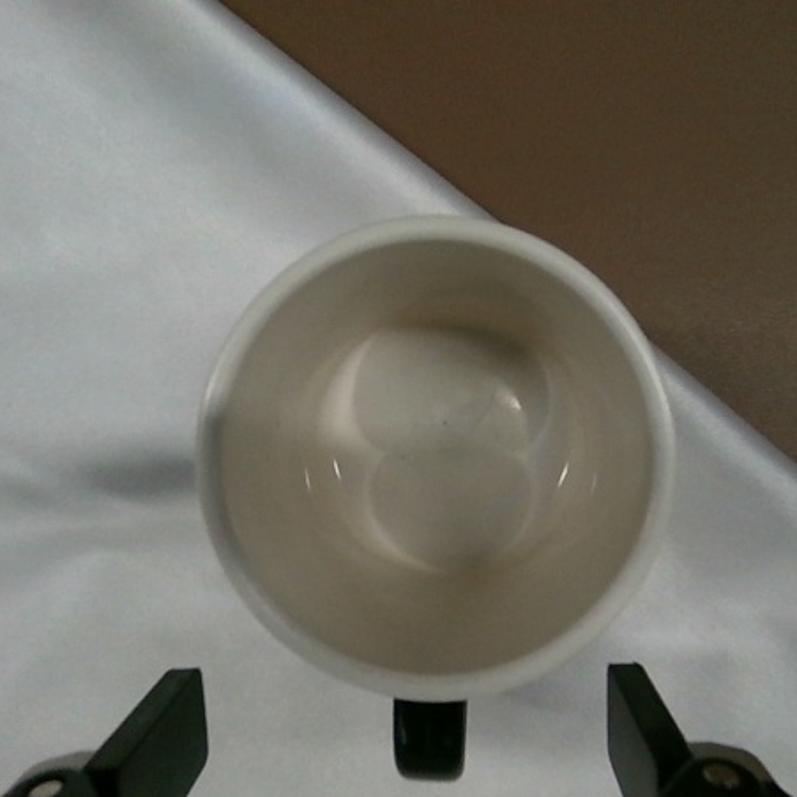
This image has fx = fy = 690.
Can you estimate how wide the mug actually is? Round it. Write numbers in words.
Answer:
eleven centimetres
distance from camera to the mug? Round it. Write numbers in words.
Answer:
eighteen centimetres
